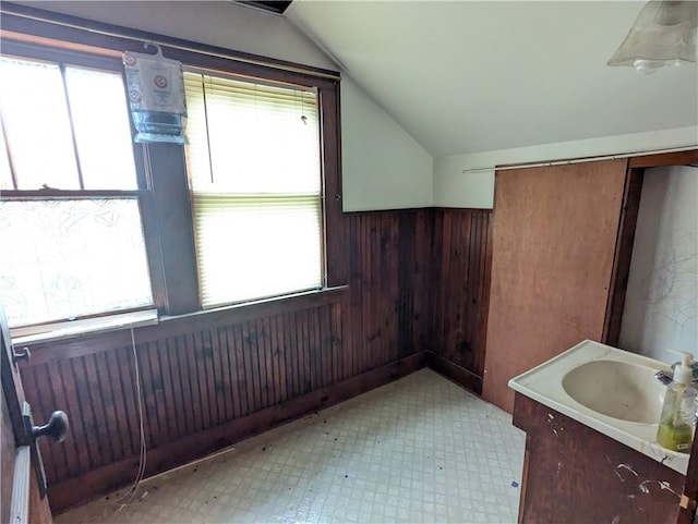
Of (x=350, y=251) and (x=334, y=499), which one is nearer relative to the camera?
(x=334, y=499)

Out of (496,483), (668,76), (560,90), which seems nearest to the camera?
(668,76)

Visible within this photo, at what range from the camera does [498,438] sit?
212 centimetres

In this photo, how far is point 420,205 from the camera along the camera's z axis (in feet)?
8.82

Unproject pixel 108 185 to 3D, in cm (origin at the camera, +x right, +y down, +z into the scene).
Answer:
(-117, -37, 165)

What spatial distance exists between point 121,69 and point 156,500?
7.02 ft

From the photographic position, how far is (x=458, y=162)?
2.49 m

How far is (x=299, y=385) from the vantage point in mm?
2344

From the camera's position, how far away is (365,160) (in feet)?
7.73

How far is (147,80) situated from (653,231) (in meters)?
2.50

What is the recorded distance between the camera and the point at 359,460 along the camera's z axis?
1.99 m

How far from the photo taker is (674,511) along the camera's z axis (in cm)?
93

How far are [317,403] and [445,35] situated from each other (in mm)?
2319

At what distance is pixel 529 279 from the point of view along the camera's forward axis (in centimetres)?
210

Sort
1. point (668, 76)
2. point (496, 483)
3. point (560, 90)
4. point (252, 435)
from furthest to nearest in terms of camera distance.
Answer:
point (252, 435) > point (496, 483) > point (560, 90) > point (668, 76)

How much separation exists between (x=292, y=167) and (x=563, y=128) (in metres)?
1.50

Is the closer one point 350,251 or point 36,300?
point 36,300

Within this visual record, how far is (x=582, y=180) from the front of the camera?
175cm

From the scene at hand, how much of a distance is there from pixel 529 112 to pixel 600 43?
0.51 meters

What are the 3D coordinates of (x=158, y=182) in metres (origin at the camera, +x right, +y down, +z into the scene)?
(-0.96, -0.40, 1.71)

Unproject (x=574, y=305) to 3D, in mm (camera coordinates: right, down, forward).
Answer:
(1244, 241, 1870)

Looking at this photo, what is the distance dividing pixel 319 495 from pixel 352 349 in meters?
0.98

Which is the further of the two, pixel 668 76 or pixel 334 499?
pixel 334 499
